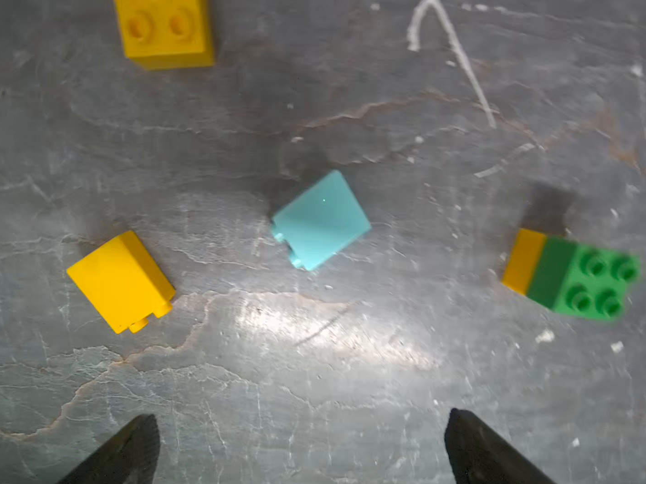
Reading the objects left to right like words in a sentence, does the tipped yellow brick at pixel (120,281) come before or after the light blue brick at pixel (321,220)? Answer: before
A vertical line sweeps across the photo from left to right. Which does it reach last, the light blue brick at pixel (321,220) or the tipped yellow brick at pixel (120,281)? Answer: the light blue brick
